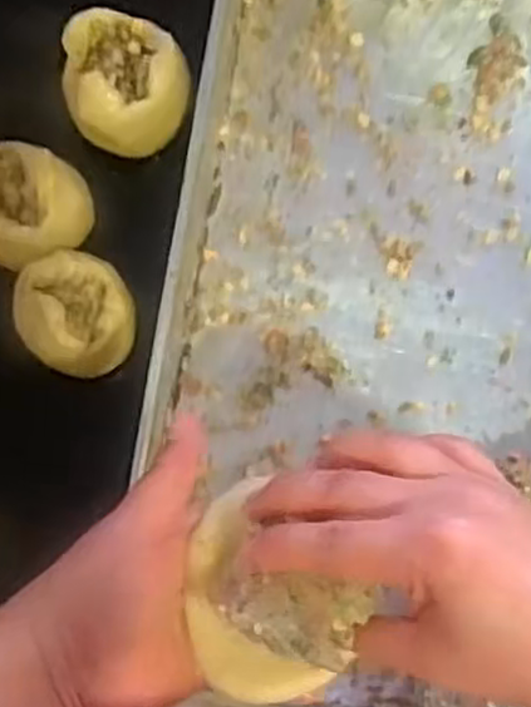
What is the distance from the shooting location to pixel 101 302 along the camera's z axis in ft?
1.853

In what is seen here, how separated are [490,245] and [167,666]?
41.2 cm

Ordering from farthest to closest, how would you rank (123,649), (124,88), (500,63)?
(500,63), (124,88), (123,649)

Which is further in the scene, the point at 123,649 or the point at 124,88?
the point at 124,88

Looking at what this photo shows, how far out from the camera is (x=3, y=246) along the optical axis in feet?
1.873

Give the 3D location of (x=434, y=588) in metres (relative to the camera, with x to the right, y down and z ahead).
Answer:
(0.061, 0.085, 0.291)

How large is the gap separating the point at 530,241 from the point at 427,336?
0.104m

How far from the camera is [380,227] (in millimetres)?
631

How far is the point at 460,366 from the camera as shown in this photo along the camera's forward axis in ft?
2.046

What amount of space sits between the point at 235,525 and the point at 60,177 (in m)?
0.295

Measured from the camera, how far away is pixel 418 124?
2.135 feet

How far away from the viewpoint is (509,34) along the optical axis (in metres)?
0.663

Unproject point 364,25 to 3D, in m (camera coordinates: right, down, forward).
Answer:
(0.072, -0.220, 0.657)

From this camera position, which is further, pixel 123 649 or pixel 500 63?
pixel 500 63

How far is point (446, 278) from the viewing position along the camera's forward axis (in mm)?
632

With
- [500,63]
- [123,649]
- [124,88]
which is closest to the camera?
[123,649]

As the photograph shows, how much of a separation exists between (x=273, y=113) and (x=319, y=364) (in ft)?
0.573

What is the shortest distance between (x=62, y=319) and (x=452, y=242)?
281 mm

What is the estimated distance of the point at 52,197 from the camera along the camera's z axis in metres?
0.573

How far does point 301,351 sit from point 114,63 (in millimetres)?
214

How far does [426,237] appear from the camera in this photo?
2.082 feet

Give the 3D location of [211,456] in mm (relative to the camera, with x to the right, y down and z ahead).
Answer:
(-37, 75, 591)
